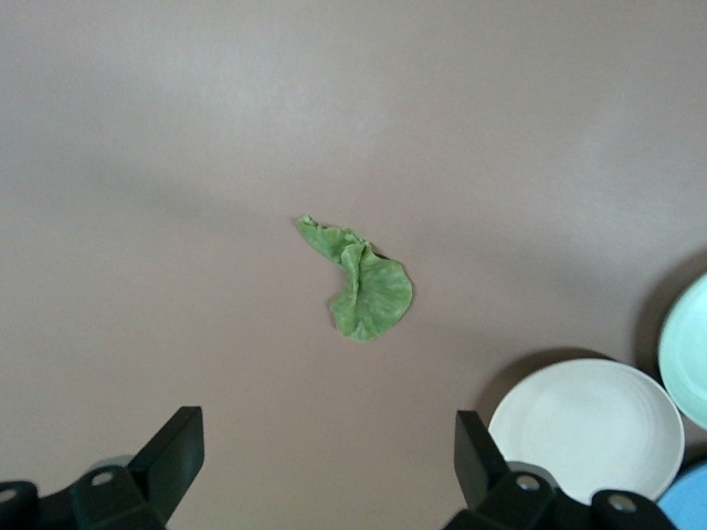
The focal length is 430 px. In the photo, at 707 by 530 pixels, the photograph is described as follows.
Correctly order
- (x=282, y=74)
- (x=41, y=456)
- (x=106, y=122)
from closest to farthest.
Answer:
(x=282, y=74) < (x=106, y=122) < (x=41, y=456)

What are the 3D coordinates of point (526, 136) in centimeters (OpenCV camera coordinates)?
(16.4, -12.9, 41.2)

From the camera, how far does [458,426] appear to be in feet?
0.47

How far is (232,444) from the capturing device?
0.52 metres

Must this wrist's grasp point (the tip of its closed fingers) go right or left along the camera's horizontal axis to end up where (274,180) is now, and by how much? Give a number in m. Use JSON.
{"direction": "left", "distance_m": 0.076}

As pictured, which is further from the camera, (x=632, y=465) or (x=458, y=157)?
(x=632, y=465)

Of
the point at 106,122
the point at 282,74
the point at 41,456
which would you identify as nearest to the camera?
the point at 282,74

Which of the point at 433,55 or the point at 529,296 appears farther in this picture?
the point at 529,296

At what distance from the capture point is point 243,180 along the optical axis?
450 millimetres

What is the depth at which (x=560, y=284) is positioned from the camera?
440 mm

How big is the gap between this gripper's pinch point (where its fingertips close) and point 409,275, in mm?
304

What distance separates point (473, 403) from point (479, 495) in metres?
0.39

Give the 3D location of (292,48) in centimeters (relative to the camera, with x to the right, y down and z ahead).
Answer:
(-6.3, -21.7, 41.6)

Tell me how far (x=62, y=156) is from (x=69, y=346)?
22.6 centimetres

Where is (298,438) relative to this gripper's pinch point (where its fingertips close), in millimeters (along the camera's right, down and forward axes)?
(-60, 141, 349)

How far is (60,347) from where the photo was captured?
1.701ft

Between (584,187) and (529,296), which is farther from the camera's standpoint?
(529,296)

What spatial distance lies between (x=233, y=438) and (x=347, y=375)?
0.17 meters

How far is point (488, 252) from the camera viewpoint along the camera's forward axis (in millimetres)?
441

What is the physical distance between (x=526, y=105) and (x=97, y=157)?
0.45 meters

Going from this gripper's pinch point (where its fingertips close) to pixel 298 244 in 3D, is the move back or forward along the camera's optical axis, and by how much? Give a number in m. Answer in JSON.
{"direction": "forward", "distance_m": 0.296}

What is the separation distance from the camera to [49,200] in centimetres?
47.7

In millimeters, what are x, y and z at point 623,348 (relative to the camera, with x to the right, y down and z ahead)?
(281, 83, 448)

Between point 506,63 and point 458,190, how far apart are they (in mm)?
124

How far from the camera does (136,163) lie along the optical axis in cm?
45.7

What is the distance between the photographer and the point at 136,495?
9.7cm

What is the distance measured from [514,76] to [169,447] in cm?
41.7
